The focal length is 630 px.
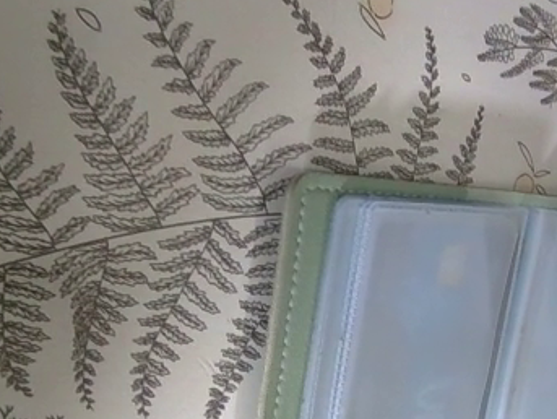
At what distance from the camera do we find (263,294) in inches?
5.89

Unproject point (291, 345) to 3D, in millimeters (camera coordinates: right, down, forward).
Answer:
(3, 31, 145)

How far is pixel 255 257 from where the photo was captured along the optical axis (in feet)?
0.479

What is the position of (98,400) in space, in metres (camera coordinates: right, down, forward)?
(-0.038, 0.040, 0.133)

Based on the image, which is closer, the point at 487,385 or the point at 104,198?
the point at 104,198

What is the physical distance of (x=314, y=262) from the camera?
0.146 metres

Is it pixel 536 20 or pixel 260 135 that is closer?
pixel 260 135

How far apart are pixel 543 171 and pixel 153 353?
127 millimetres

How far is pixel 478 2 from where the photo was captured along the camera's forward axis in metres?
0.166

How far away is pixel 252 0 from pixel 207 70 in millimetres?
18

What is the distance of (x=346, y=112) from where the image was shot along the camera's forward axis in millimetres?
152

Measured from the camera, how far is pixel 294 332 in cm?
14.5

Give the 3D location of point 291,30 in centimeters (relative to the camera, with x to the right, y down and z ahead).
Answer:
(0.3, -3.9, 14.1)

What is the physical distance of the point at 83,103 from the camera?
123mm

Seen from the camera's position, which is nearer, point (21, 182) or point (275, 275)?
point (21, 182)

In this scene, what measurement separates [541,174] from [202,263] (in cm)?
11.1

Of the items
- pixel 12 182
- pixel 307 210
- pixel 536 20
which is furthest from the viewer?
pixel 536 20

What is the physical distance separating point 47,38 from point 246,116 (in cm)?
4.2

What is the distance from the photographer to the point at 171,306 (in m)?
0.138

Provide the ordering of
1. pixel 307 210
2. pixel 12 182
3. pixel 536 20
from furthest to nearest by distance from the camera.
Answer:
pixel 536 20 > pixel 307 210 > pixel 12 182

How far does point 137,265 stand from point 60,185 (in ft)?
0.074

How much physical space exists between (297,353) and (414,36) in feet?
0.271

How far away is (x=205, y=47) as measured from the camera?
132 millimetres
